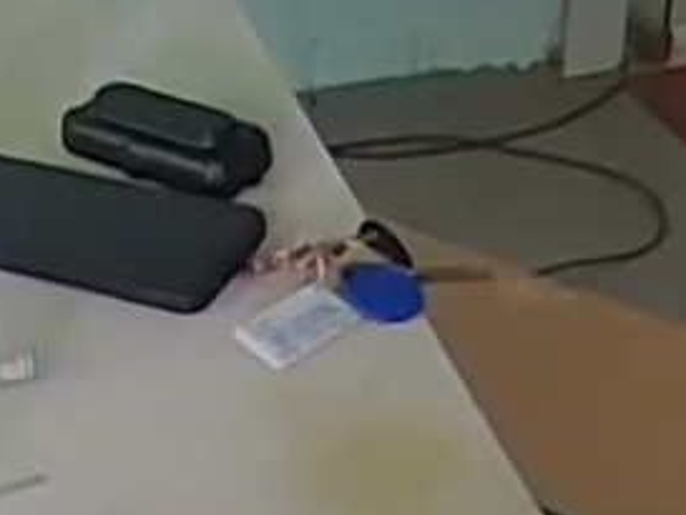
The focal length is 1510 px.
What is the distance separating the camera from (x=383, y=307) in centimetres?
65.5

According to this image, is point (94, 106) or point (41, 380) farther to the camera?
point (94, 106)

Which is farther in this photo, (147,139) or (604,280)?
(604,280)

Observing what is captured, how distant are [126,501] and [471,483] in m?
0.128

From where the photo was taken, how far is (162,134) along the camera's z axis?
757mm

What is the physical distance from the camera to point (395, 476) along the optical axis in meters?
0.556

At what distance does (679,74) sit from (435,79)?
0.453m

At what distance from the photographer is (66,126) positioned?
2.549 feet

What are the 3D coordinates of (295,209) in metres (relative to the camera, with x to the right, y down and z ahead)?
(-0.023, -0.023, 0.735)

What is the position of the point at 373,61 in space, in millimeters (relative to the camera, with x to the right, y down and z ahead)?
(49, -332, 2623)

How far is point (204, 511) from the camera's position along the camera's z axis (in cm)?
54.6

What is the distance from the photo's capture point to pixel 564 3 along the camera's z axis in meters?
2.707

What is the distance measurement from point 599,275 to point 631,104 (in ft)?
2.174

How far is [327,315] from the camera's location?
25.38 inches

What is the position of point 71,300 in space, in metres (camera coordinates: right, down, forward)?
(-0.121, 0.019, 0.670)

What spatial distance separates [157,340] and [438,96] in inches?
82.74

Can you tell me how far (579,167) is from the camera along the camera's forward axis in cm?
263.7

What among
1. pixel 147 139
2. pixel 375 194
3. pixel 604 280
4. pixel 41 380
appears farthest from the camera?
pixel 375 194

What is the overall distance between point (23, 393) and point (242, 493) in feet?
0.370

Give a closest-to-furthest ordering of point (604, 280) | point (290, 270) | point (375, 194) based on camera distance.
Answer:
point (290, 270), point (604, 280), point (375, 194)

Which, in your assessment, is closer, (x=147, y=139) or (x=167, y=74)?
(x=147, y=139)

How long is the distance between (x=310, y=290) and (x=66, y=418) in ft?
0.411

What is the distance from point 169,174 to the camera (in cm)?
73.9
